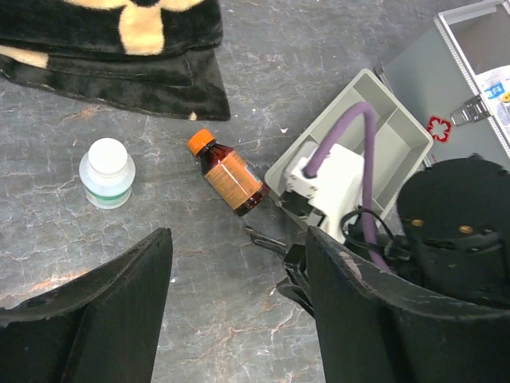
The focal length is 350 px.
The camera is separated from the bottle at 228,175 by 36 centimeters.
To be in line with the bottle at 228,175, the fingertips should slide 1 centimeter to the left.
